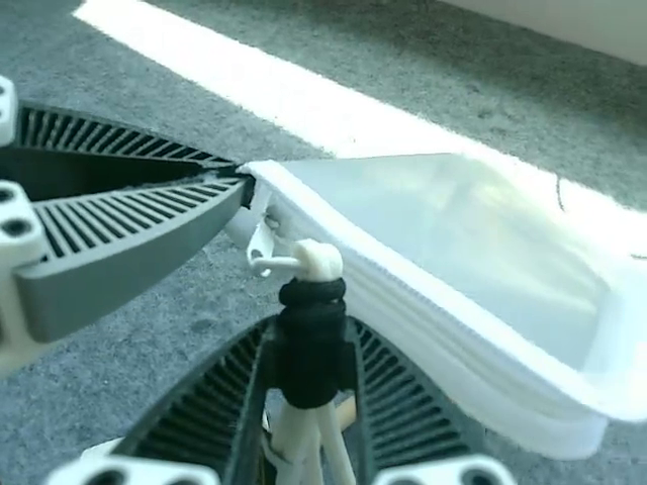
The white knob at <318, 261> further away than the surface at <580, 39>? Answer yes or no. No.
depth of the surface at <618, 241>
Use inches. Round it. About 11 in from the camera.
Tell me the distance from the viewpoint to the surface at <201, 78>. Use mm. The surface at <201, 78> sits about 390 mm away.
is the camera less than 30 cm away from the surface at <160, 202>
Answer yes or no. Yes.
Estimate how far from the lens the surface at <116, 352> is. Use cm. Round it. It's about 24 cm away.
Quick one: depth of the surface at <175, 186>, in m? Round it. Around 0.13 m.
